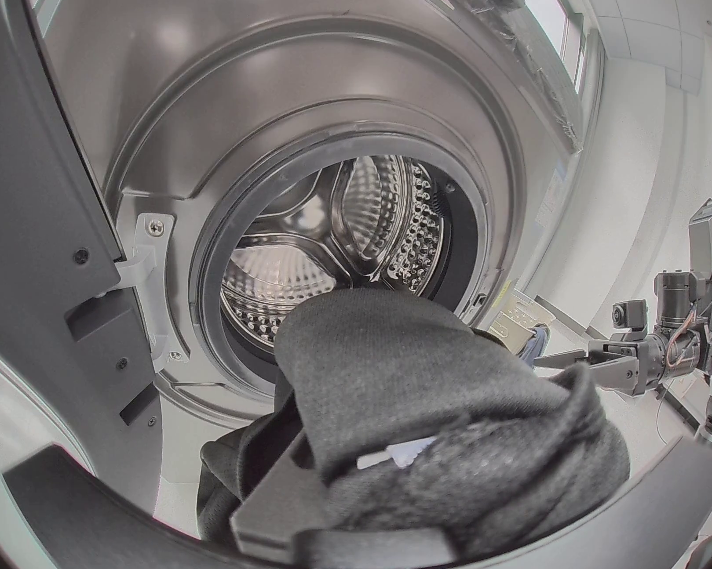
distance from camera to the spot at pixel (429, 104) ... 13.6 centimetres
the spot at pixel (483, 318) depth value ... 35.2 centimetres
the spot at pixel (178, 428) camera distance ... 19.7 centimetres
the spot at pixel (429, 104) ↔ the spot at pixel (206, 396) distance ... 34.0 centimetres
